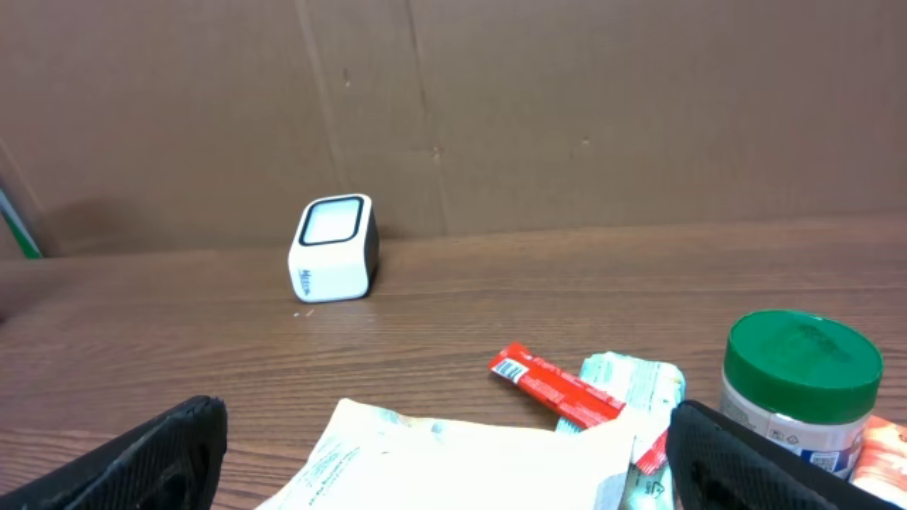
Moving straight along its axis, the tool tip reaches the level of the white barcode scanner at pixel (332, 259) after 15.4 inches.
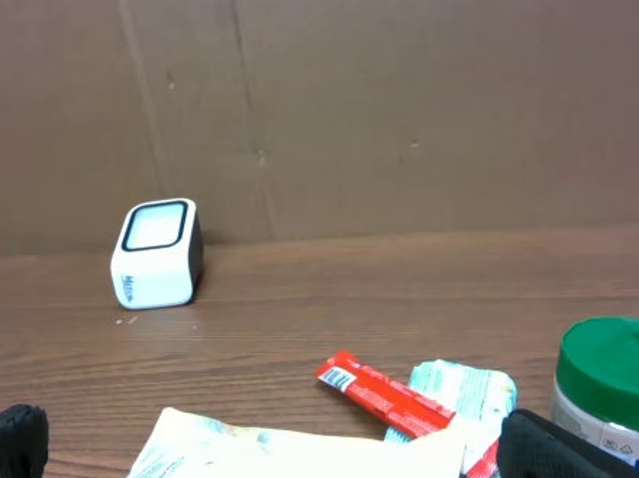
Moving straight along its axis, the tool tip reaches the level of the white barcode scanner at pixel (155, 267) after 15.4 inches.
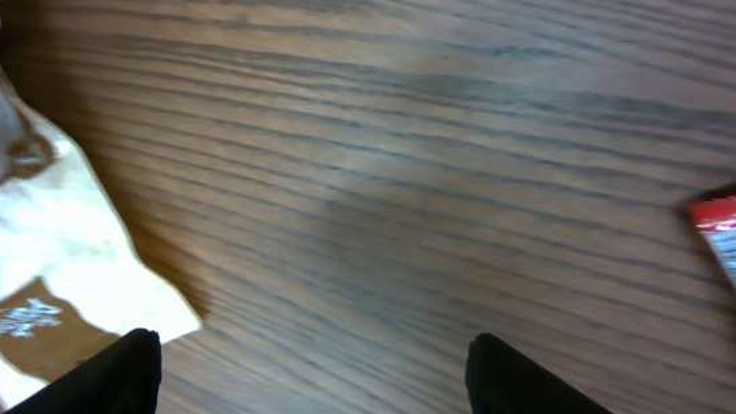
Moving straight along its axis, the tool tip reaches the level of the thin red packet at pixel (718, 214) after 2.1 inches.
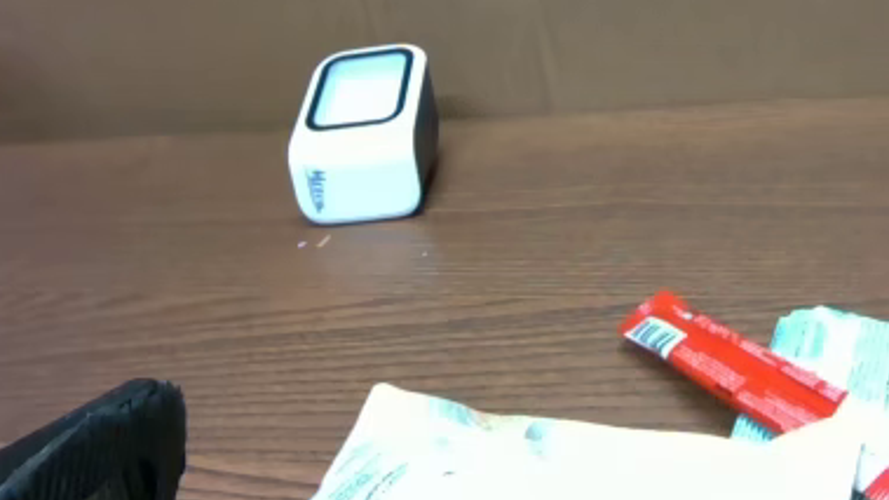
Moving straight along its axis, the tool tip reaches the level of the white barcode scanner at pixel (364, 134) after 15.9 inches.
